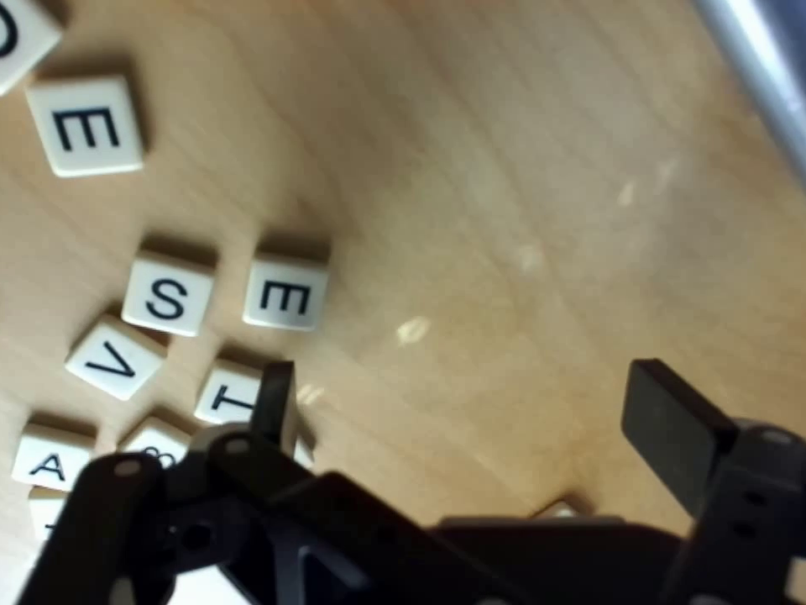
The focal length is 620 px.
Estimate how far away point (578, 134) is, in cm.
13.8
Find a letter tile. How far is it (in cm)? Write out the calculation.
Position in the image: (168, 295)
Edge pixels: (127, 284), (207, 304)
Span in the image = √((207 - 127)² + (304 - 284)²) = 82 px
Actual span ≈ 1.9 cm
Distance = focal length × actual span / span in the image = 620 × 1.9 / 82 = 14.4 cm
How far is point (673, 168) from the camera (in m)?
0.15
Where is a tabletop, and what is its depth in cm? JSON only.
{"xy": [445, 211], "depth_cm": 14.5}
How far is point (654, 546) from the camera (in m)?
0.09
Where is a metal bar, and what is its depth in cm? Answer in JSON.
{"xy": [798, 126], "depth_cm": 12.5}
